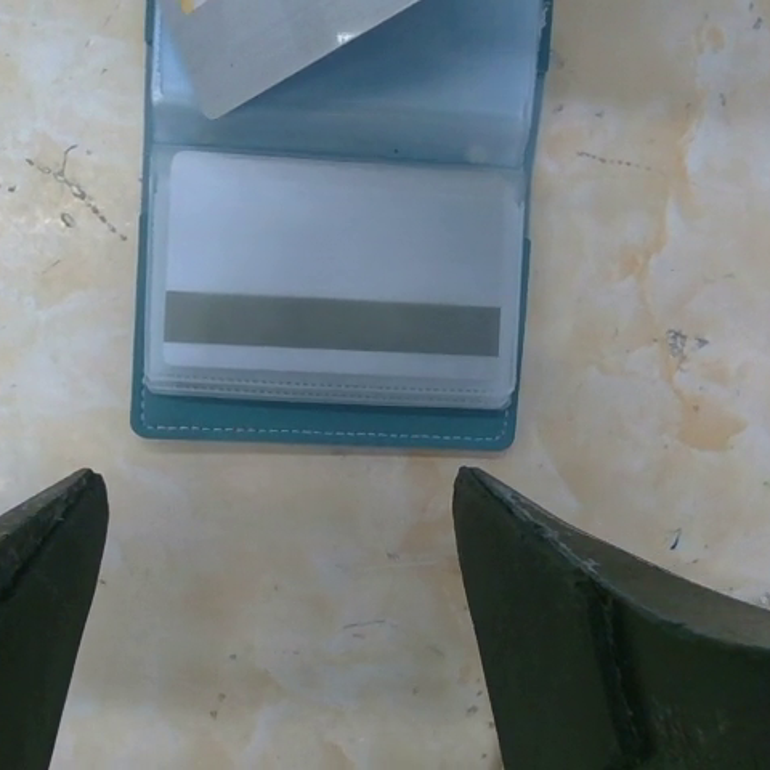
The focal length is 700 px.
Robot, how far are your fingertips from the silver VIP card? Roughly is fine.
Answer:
97 mm in a straight line.
